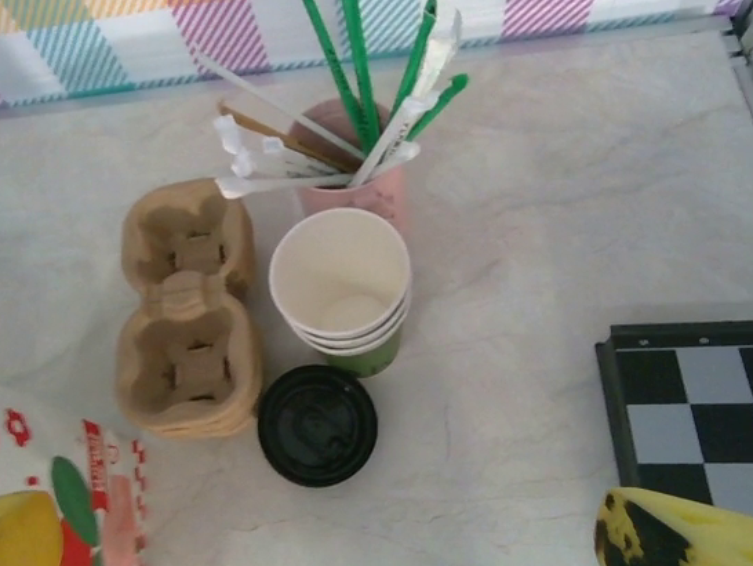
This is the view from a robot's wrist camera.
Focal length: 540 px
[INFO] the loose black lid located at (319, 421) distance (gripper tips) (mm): 331
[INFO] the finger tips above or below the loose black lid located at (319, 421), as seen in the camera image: below
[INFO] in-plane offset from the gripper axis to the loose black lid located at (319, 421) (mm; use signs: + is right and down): [-2, 188]
